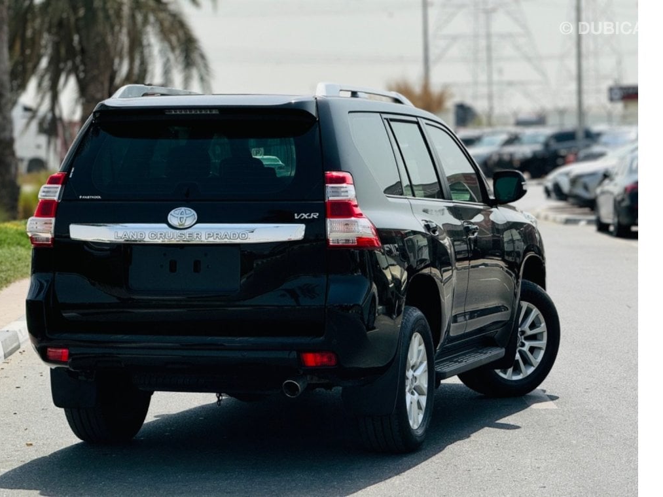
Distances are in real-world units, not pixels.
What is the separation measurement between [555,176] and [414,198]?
2808 centimetres

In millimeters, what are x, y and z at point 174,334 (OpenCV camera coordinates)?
(-719, 394, 6172)

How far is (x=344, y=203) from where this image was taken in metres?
6.13

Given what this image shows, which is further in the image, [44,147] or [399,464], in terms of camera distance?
[44,147]

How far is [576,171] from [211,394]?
23701 millimetres

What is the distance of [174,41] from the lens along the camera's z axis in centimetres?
2986

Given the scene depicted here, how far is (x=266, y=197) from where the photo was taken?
6168mm

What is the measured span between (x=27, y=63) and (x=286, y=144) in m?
23.8

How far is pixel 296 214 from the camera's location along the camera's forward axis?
612 cm

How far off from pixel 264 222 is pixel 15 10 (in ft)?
76.7

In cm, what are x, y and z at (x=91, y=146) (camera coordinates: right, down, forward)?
(-116, -49, 650)

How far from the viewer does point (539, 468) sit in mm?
6527

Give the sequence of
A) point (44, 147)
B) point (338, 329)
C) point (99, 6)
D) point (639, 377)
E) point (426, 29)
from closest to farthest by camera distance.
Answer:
point (338, 329)
point (639, 377)
point (99, 6)
point (44, 147)
point (426, 29)

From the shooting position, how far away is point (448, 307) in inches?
285

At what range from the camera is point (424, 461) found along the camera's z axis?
6689mm

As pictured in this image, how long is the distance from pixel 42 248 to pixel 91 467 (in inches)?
44.1

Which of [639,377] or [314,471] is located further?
[639,377]

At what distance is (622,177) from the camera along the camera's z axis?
2355 cm

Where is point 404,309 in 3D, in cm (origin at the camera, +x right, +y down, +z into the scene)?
(36, 30, 661)

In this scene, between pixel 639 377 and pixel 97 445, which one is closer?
pixel 97 445

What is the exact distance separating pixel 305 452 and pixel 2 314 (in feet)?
19.9

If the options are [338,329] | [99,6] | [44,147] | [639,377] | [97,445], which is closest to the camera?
[338,329]

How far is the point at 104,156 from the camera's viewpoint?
21.2 ft
